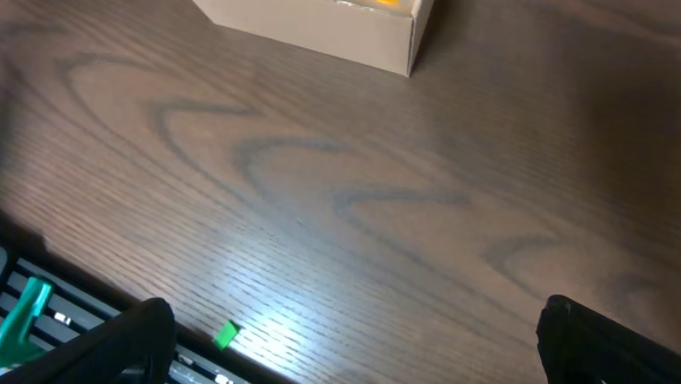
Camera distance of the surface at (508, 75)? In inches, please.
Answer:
12.6 inches
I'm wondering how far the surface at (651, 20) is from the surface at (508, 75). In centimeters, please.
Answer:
12.4 centimeters
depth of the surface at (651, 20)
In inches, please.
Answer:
12.1 inches
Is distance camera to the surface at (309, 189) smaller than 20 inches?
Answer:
Yes
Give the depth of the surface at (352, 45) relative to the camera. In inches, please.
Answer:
11.9 inches
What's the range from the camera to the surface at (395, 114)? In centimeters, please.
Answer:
33.0 centimeters
